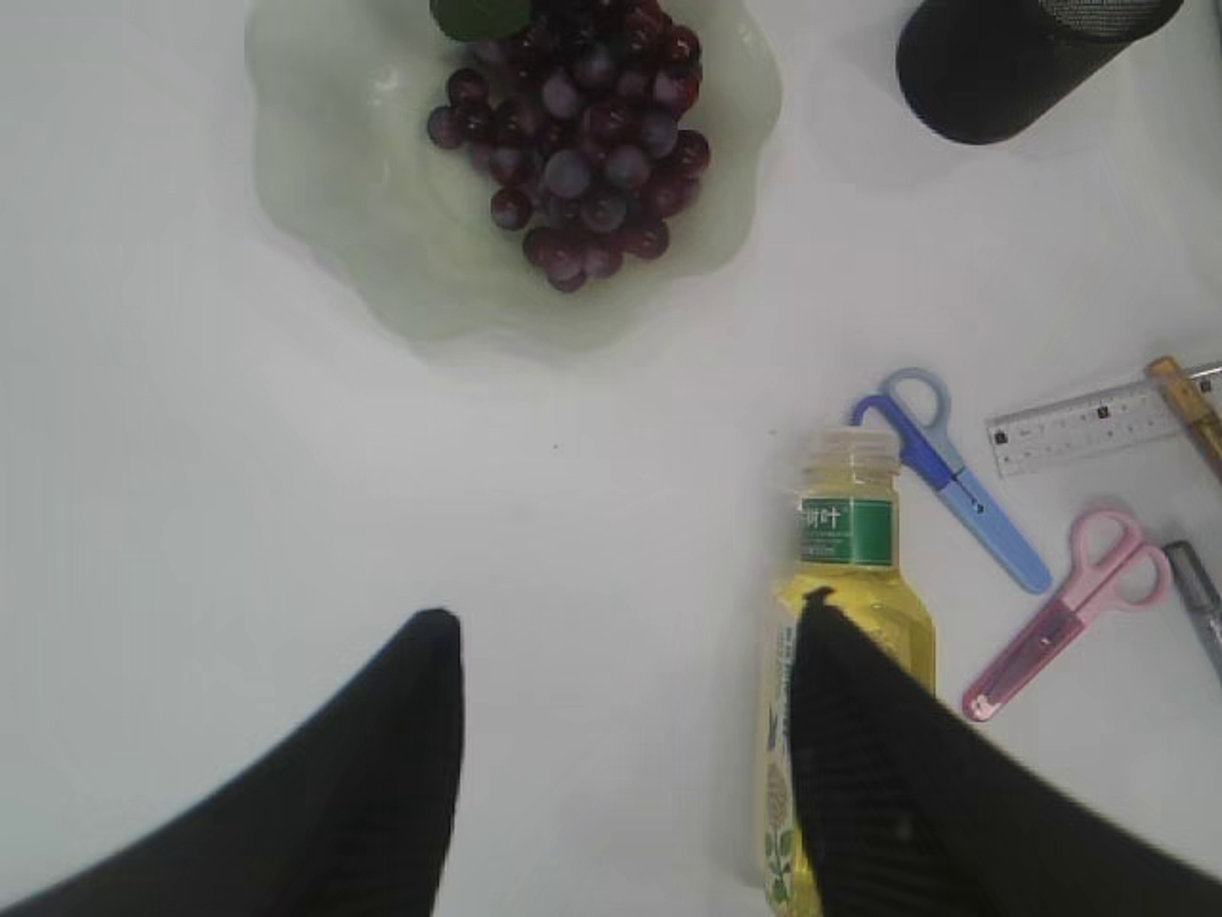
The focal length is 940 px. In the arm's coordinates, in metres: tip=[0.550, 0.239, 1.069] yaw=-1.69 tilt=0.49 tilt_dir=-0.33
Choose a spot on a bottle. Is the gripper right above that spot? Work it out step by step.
Bottle: pixel (848, 575)
Where the gripper would land: (543, 574)
Gap right in the picture ≈ 0.125 m
Gap up in the picture ≈ 0.003 m
Picture right, in the arm's axes = (cos(yaw), sin(yaw)) = (cos(-1.69), sin(-1.69)) = (-0.119, -0.993)
Picture up, in the arm's axes = (-sin(yaw), cos(yaw)) = (0.993, -0.119)
Move = gap right · picture right + gap up · picture up = 0.125 · (-0.119, -0.993) + 0.003 · (0.993, -0.119) = (-0.012, -0.124) m
Goal = tip + move = (0.550, 0.239) + (-0.012, -0.124) = (0.538, 0.115) m
Distance to move = √((-0.012)² + (-0.124)²) = 0.125 m
Lined up (within 0.02 m)? 0.125 ≥ 0.02, so no
